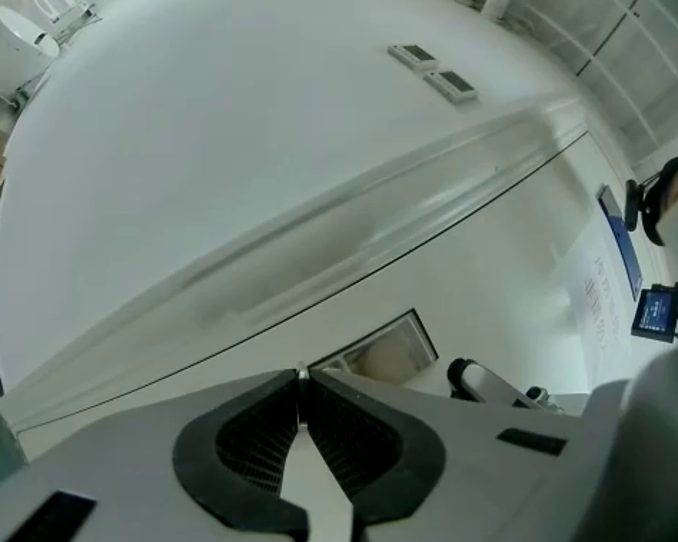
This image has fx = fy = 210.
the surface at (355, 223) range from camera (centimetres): 26
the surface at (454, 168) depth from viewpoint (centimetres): 28
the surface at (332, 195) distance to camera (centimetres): 25
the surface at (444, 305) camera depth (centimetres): 27
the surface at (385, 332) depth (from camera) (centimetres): 25
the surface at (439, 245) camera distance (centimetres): 28
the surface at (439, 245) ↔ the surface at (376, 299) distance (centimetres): 11
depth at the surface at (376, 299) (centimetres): 26
